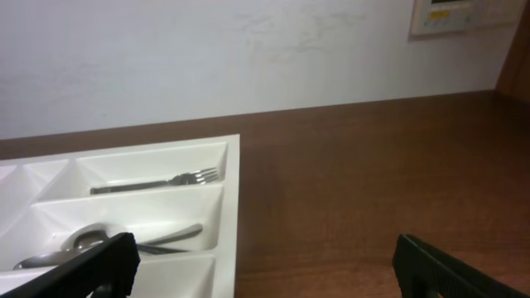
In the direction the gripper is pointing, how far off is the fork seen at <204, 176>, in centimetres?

29 centimetres

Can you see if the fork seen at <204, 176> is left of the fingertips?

Yes

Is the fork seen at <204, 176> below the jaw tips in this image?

No

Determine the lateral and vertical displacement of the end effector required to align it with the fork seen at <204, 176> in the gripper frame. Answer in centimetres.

Left: 9 centimetres / down: 14 centimetres

